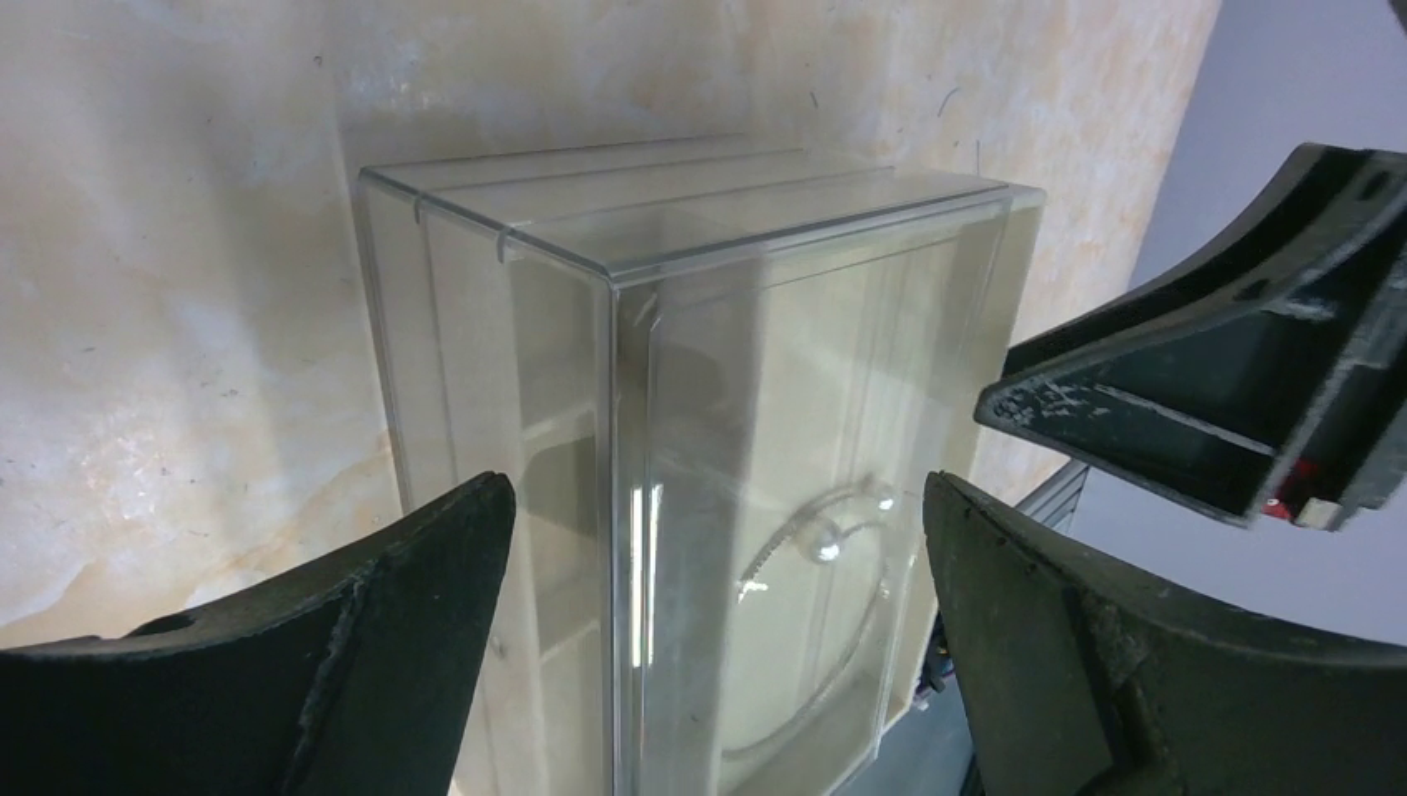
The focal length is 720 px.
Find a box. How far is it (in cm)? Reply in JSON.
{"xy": [691, 322], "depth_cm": 13.3}
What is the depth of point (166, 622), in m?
0.077
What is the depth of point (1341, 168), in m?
0.195
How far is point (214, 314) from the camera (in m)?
0.164
